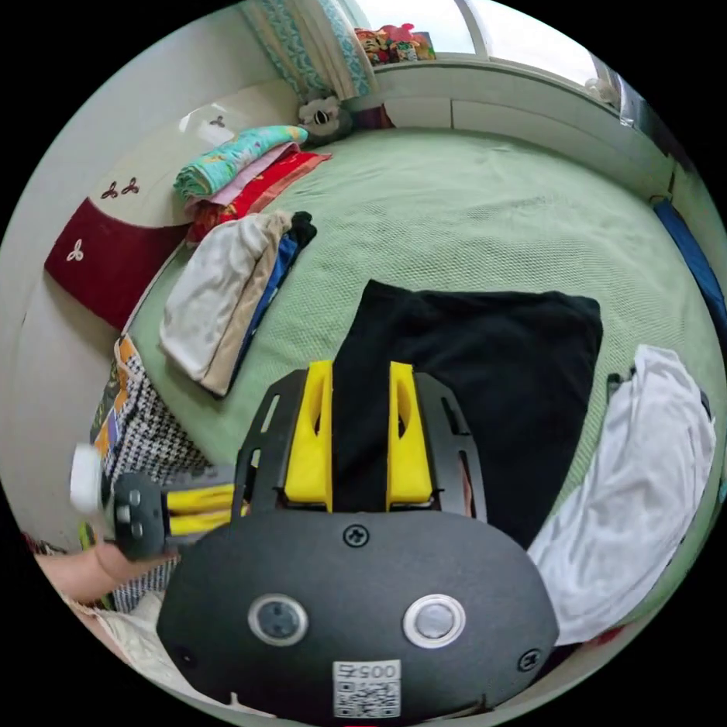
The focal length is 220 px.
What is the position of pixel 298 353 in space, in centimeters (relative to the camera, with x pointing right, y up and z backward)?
(-9.8, 1.5, -32.1)

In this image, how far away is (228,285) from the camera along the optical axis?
1.064 feet

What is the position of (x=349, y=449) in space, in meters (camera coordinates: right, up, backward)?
(-0.016, -0.098, -0.238)

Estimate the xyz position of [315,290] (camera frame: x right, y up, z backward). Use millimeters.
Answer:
(-84, 127, -358)

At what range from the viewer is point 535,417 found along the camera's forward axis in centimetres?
18.6

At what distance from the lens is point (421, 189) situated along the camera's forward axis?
1.390 ft

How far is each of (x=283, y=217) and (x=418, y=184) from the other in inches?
14.55

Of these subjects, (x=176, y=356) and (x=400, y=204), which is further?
(x=400, y=204)

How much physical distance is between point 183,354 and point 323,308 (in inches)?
11.21

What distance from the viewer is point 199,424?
35.0 cm

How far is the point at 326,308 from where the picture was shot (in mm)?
338

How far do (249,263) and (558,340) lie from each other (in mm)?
472

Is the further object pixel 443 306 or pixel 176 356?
pixel 176 356

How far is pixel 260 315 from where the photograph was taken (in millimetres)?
360

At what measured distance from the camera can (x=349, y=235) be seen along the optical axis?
397 mm

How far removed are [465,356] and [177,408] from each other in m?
0.589

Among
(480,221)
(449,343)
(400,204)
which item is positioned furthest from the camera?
(400,204)

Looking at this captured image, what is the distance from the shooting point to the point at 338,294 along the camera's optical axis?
0.342 m

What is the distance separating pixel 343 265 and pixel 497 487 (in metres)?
0.393

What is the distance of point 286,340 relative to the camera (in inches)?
13.27

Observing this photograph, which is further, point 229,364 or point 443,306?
point 229,364

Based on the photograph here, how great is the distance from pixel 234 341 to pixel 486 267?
0.421 metres

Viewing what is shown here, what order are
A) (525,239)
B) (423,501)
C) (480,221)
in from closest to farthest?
(423,501) → (525,239) → (480,221)
